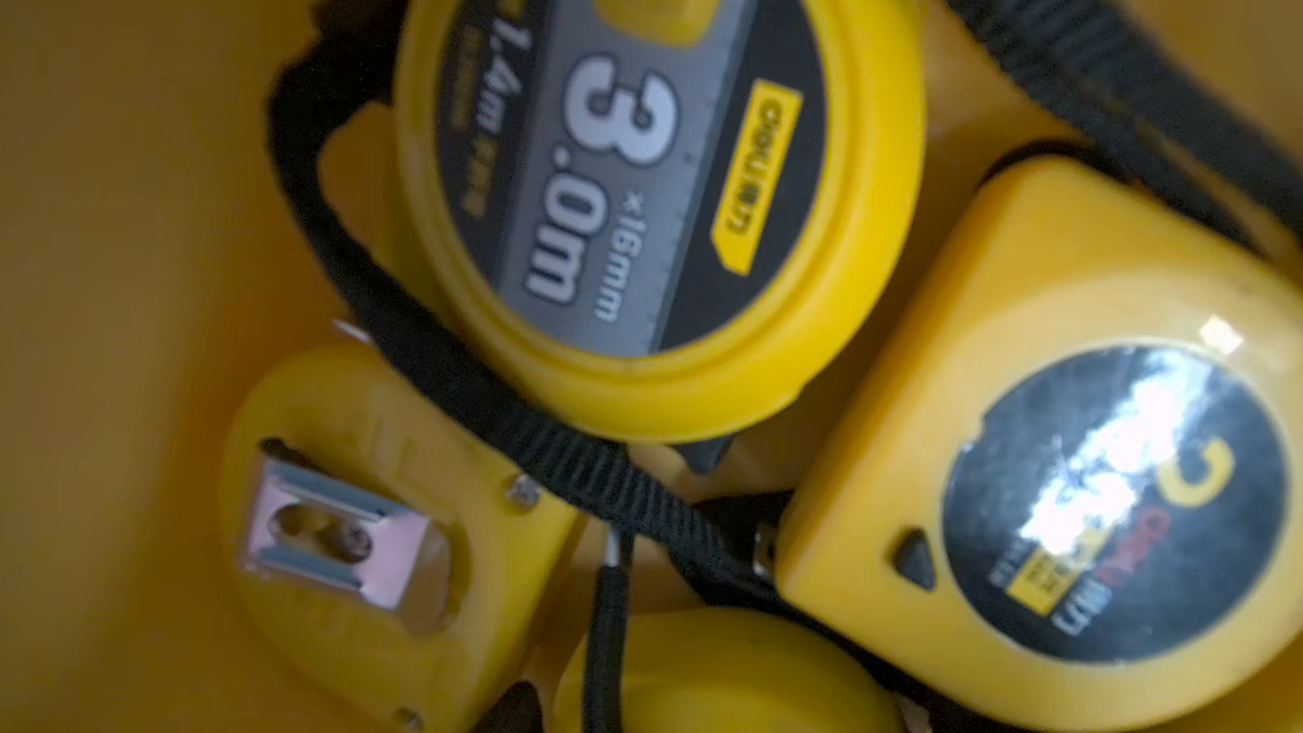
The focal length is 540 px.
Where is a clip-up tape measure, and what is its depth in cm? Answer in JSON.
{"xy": [660, 111], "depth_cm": 5.1}
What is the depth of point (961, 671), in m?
0.065
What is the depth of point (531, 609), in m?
0.081
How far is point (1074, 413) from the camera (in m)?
0.057
